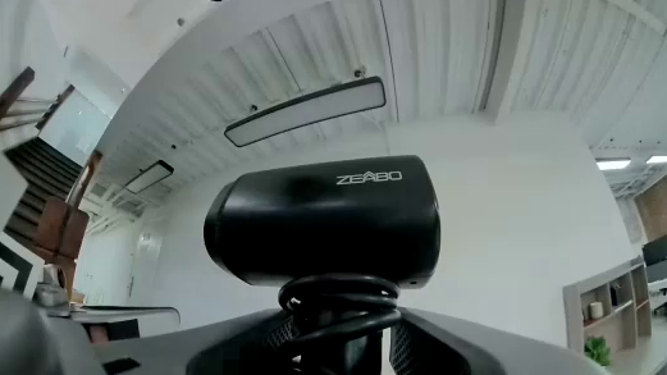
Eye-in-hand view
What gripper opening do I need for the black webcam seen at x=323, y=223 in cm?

About 5.8 cm across.

